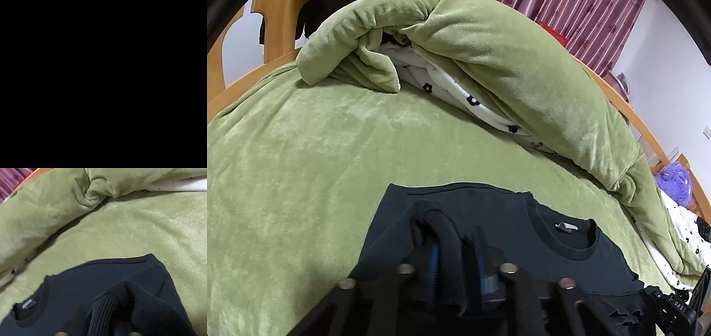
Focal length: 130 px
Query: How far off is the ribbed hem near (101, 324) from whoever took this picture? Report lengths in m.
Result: 0.09 meters
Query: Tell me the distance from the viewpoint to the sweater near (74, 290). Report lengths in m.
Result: 0.22 meters
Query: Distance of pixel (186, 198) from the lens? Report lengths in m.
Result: 0.25 meters
